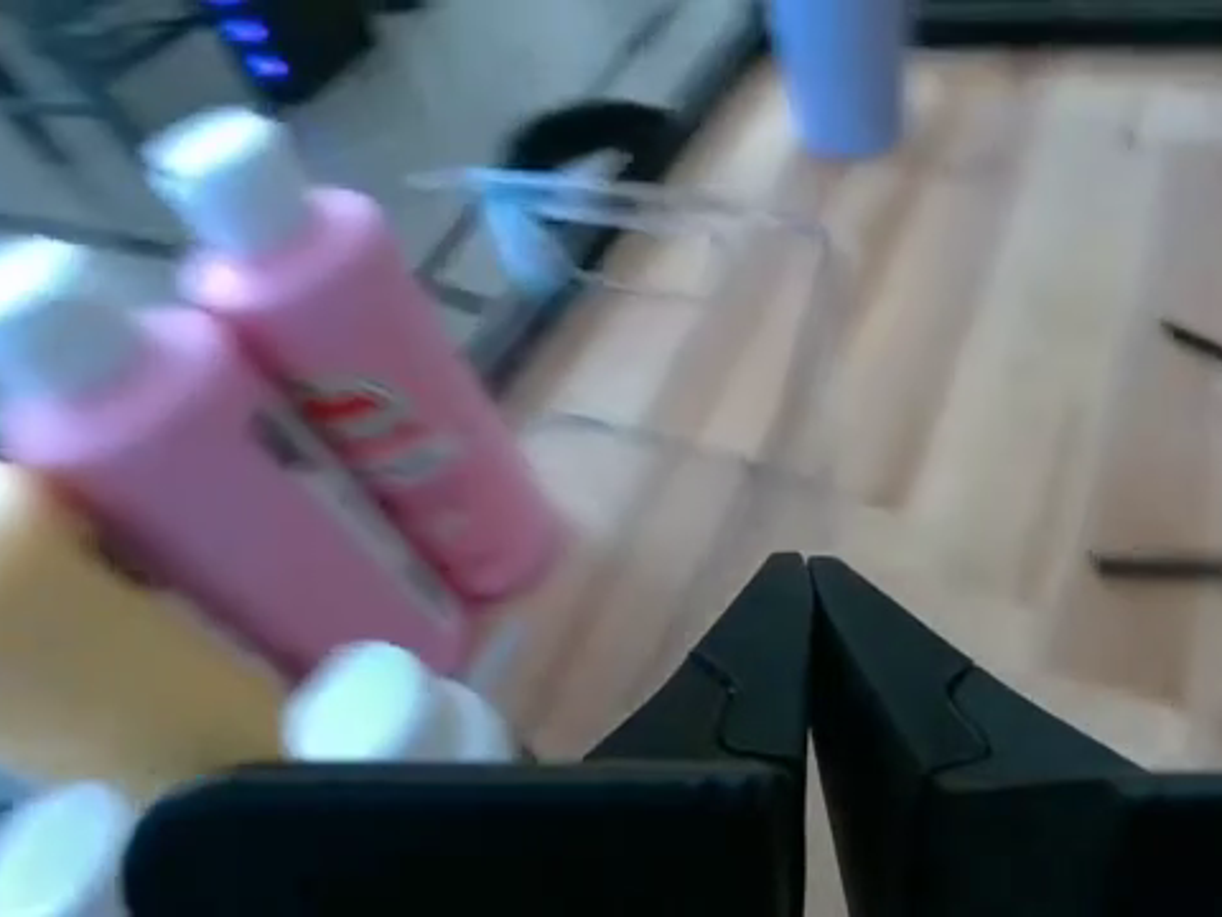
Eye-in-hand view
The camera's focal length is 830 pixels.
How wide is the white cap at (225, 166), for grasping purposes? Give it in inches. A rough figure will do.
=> approx. 1 inch
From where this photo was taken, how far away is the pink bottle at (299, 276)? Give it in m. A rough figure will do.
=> approx. 0.20 metres
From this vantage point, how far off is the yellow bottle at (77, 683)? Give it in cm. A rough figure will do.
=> approx. 17 centimetres
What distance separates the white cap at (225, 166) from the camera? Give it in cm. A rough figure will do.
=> approx. 18 centimetres
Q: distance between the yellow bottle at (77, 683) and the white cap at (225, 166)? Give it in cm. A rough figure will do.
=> approx. 11 centimetres
